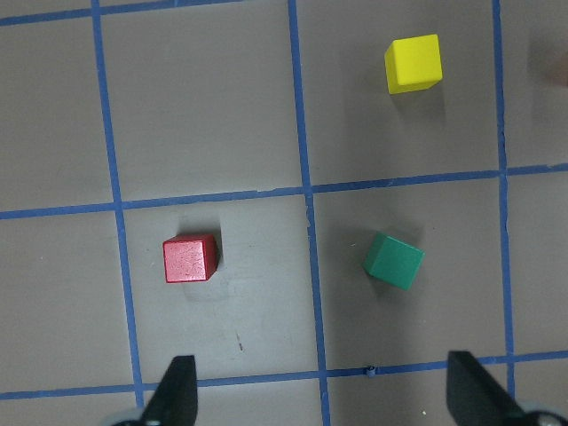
viewer distance to the spot at pixel (x=430, y=222) ... 51.1 cm.
sensor-to-spot at pixel (x=256, y=145) distance ... 50.7 cm.
sensor-to-spot at pixel (x=355, y=187) distance ... 51.0 cm.
the spot at pixel (x=482, y=13) distance from viewpoint ... 49.1 cm.
3D distance between the spot at pixel (x=234, y=337) and the spot at pixel (x=160, y=336) ... 9.6 cm.
